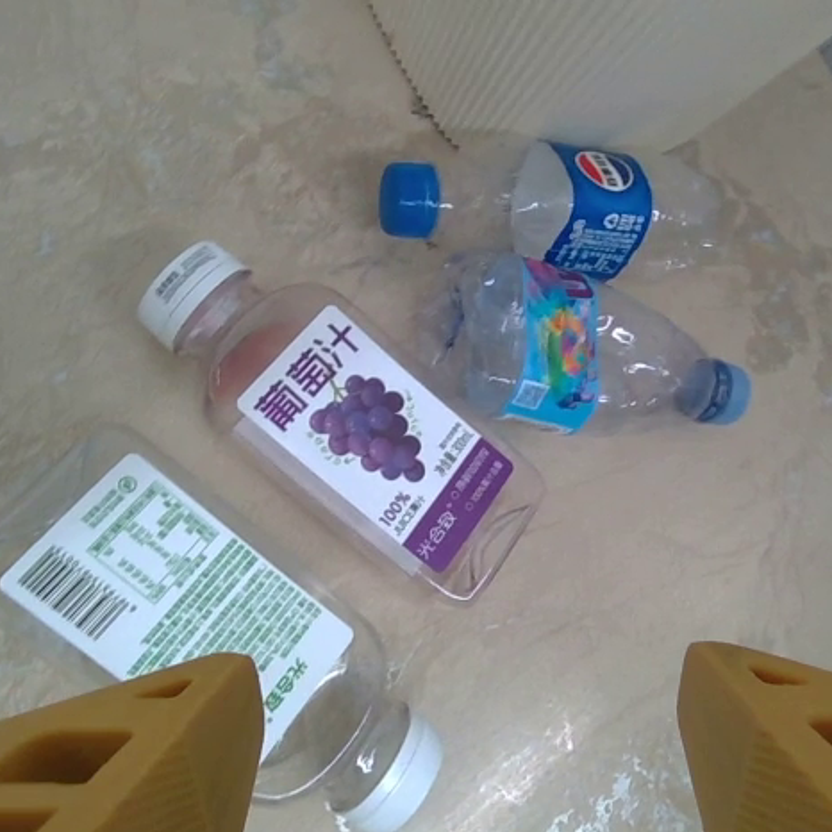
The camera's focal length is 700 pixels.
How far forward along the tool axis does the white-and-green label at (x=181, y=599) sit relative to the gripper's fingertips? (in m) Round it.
roughly 0.10 metres
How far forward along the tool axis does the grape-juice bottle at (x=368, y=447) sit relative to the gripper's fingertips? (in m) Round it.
roughly 0.15 metres
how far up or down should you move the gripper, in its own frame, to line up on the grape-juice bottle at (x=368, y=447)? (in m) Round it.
0.04 metres down
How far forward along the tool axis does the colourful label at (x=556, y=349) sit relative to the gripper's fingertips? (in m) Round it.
roughly 0.19 metres
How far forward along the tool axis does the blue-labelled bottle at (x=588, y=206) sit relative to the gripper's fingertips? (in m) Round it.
roughly 0.23 metres
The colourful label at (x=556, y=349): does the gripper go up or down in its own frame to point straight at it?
down
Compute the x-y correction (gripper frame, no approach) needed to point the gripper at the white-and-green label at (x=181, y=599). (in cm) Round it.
9 centimetres to the left, 7 centimetres down
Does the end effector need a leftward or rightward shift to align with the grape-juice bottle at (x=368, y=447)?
left
